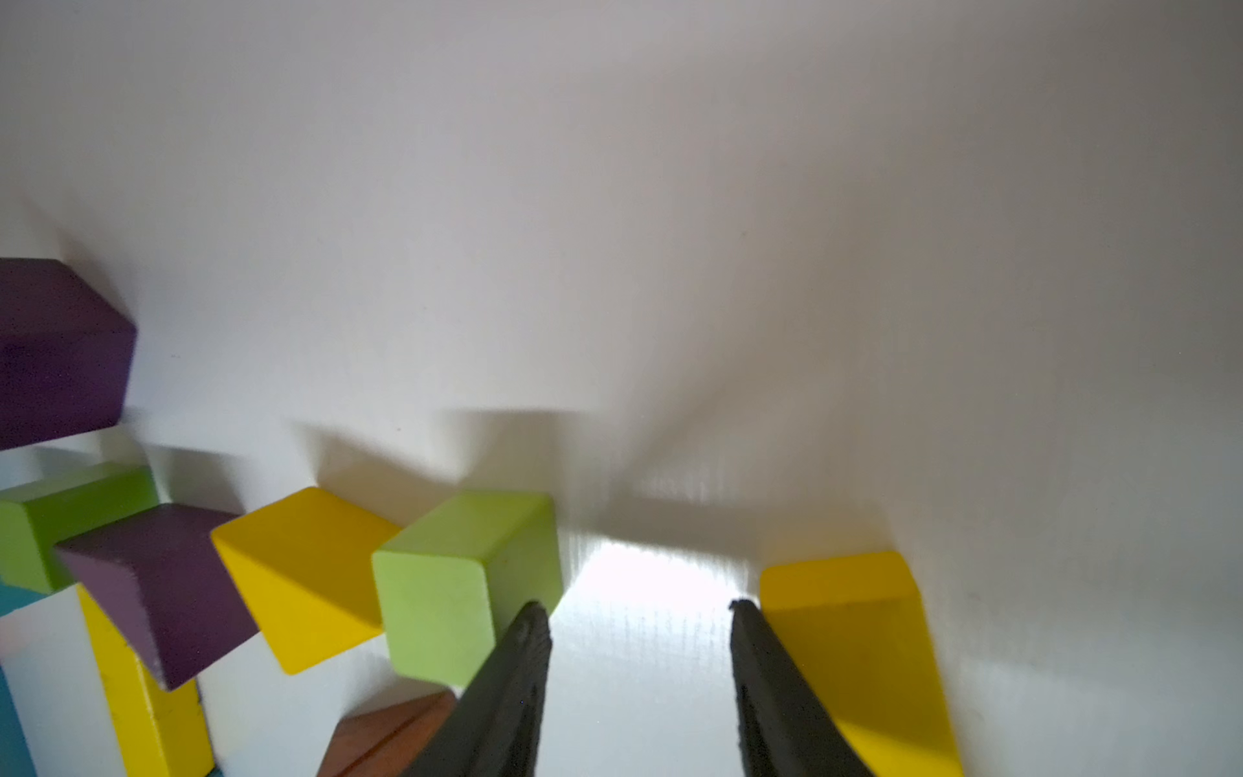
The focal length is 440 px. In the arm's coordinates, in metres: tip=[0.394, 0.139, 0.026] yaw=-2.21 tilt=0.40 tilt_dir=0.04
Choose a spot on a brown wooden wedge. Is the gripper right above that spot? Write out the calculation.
Brown wooden wedge: pixel (384, 735)
Where the gripper would land: (653, 576)
Offset right in the picture ~ -0.085 m
Offset up in the picture ~ -0.062 m
Picture right, in the arm's axes = (cos(yaw), sin(yaw)) = (cos(-2.21), sin(-2.21)) = (-0.597, -0.803)
Picture up, in the arm's axes = (-sin(yaw), cos(yaw)) = (0.803, -0.597)
Move = offset right * picture right + offset up * picture up = -0.085 * (-0.597, -0.803) + (-0.062) * (0.803, -0.597) = (0.001, 0.105) m
New position = tip + move = (0.394, 0.139) + (0.001, 0.105) = (0.395, 0.244) m
Distance to move = sqrt(0.001**2 + 0.105**2) = 0.105 m
Lined up (within 0.02 m)? 0.105 >= 0.02, so no
